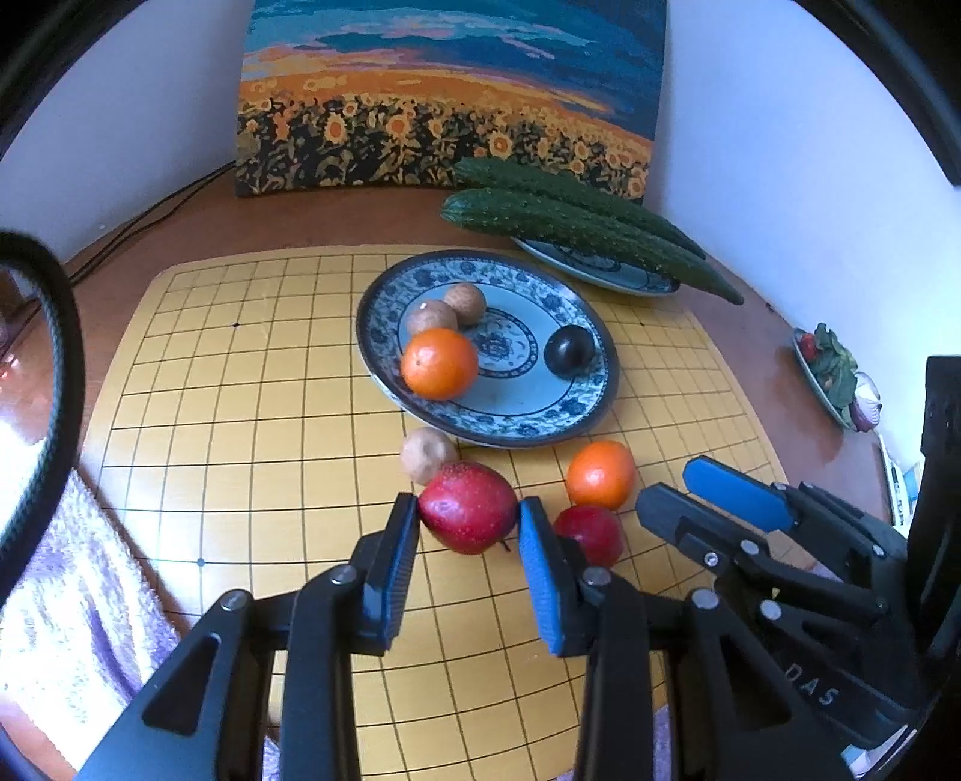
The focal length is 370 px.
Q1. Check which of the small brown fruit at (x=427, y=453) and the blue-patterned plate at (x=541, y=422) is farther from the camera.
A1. The blue-patterned plate.

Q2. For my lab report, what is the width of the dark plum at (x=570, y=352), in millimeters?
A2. 27 millimeters.

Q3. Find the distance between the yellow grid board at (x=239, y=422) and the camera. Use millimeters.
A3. 153 millimeters.

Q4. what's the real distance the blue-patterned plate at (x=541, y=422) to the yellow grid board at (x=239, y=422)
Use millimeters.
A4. 147 millimeters.

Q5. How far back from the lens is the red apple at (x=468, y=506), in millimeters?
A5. 109 millimeters.

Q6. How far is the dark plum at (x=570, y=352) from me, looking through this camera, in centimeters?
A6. 18.6 centimeters.

